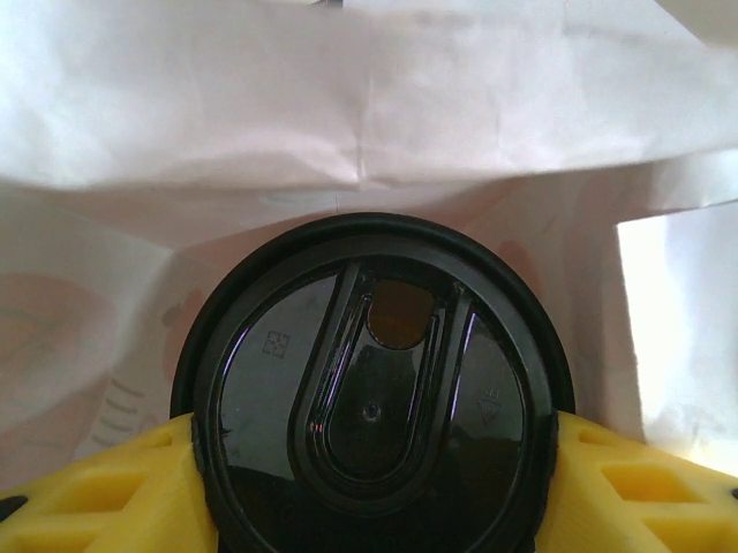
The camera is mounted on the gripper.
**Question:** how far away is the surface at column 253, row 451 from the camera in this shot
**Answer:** 8.4 cm.

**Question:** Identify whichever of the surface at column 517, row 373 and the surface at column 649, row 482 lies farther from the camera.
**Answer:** The surface at column 517, row 373.

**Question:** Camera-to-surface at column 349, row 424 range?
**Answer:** 8.8 cm.

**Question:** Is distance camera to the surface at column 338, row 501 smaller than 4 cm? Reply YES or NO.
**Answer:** NO.

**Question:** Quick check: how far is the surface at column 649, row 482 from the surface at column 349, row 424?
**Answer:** 5.1 cm.

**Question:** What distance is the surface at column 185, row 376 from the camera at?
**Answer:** 9.0 cm.

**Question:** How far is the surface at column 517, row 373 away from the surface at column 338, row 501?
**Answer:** 4.2 cm.

